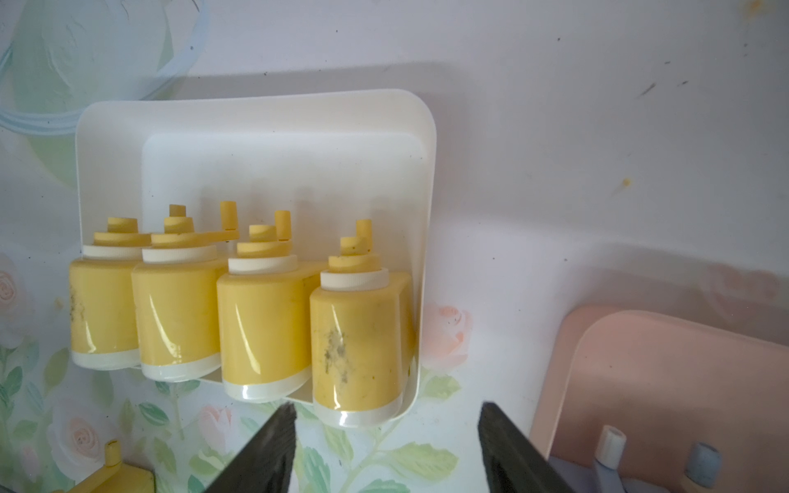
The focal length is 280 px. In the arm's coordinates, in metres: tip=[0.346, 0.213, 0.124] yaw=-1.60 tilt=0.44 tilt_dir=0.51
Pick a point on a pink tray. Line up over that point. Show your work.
Pink tray: at (683, 382)
Going straight down, the gripper lands at: (424, 315)
Error right in the picture ≈ 0.161 m
Error up in the picture ≈ -0.027 m
Picture right, in the arm's axes = (cos(yaw), sin(yaw)) = (cos(-1.60), sin(-1.60)) = (-0.029, -1.000)
Picture up, in the arm's axes = (-sin(yaw), cos(yaw)) = (1.000, -0.029)
Move = error right * picture right + error up * picture up = 0.161 * (-0.029, -1.000) + (-0.027) * (1.000, -0.029) = (-0.032, -0.160) m
Goal = tip + move = (0.346, 0.213) + (-0.032, -0.160) = (0.314, 0.053) m
Distance to move = sqrt((-0.032)^2 + (-0.160)^2) = 0.163 m
Already lined up (within 0.02 m)? 0.163 >= 0.02, so no
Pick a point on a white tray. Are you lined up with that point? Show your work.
White tray: at (333, 156)
Going straight down, the gripper lands at: (424, 315)
Error right in the picture ≈ -0.070 m
Error up in the picture ≈ 0.109 m
Picture right, in the arm's axes = (cos(yaw), sin(yaw)) = (cos(-1.60), sin(-1.60)) = (-0.029, -1.000)
Picture up, in the arm's axes = (-sin(yaw), cos(yaw)) = (1.000, -0.029)
Move = error right * picture right + error up * picture up = -0.070 * (-0.029, -1.000) + 0.109 * (1.000, -0.029) = (0.111, 0.067) m
Goal = tip + move = (0.346, 0.213) + (0.111, 0.067) = (0.457, 0.280) m
Distance to move = sqrt(0.111^2 + 0.067^2) = 0.130 m
Lined up (within 0.02 m)? 0.130 >= 0.02, so no
